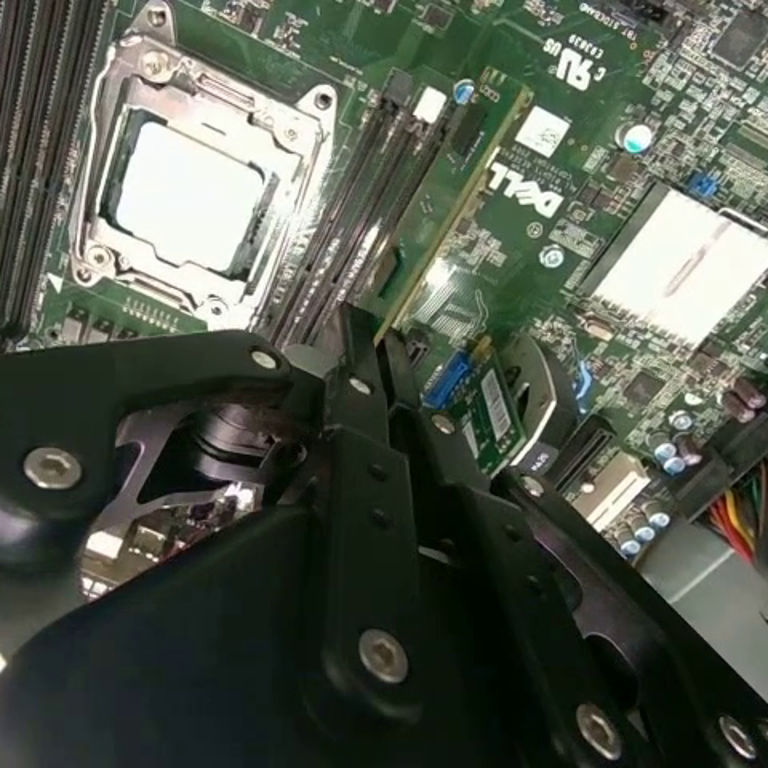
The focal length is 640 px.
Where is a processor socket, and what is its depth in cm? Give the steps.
Position in the image: (204, 168)
Edges: (153, 298), (228, 75)
Apparent size = sqrt((228 - 153)**2 + (298 - 75)**2) = 235 px
Actual size ~ 8.3 cm
Depth = focal length * actual size / apparent size = 640 * 8.3 / 235 = 22.6 cm
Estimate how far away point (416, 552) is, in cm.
8.1
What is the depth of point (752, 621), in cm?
22.3
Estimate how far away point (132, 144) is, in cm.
20.8
